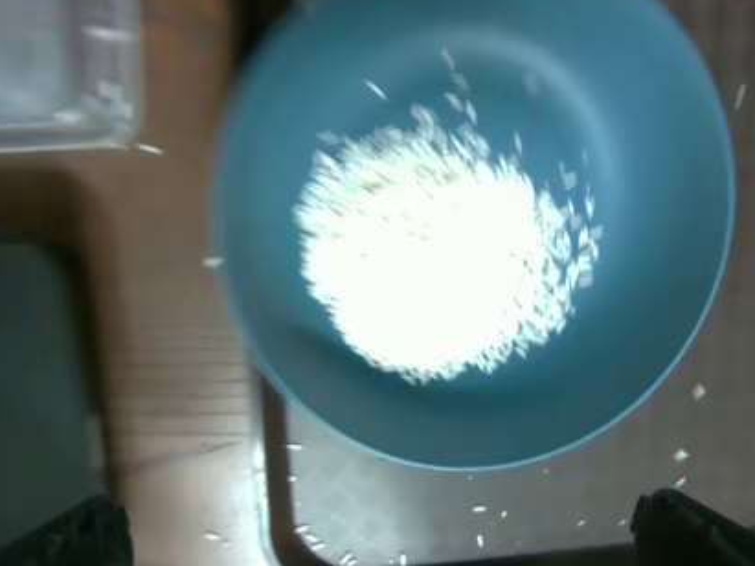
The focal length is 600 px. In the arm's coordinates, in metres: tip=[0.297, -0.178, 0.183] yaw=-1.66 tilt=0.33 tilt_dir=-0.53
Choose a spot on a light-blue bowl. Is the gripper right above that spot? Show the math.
Light-blue bowl: pixel (581, 63)
Where the gripper would land: (318, 325)
Gap right in the picture ≈ 0.112 m
Gap up in the picture ≈ 0.114 m
Picture right, in the arm's axes = (cos(yaw), sin(yaw)) = (cos(-1.66), sin(-1.66)) = (-0.089, -0.996)
Picture up, in the arm's axes = (-sin(yaw), cos(yaw)) = (0.996, -0.089)
Move = gap right · picture right + gap up · picture up = 0.112 · (-0.089, -0.996) + 0.114 · (0.996, -0.089) = (0.104, -0.122) m
New position = tip + move = (0.297, -0.178) + (0.104, -0.122) = (0.401, -0.300) m
Distance to move = √(0.104² + (-0.122)²) = 0.160 m
Lined up (within 0.02 m)? 0.160 ≥ 0.02, so no
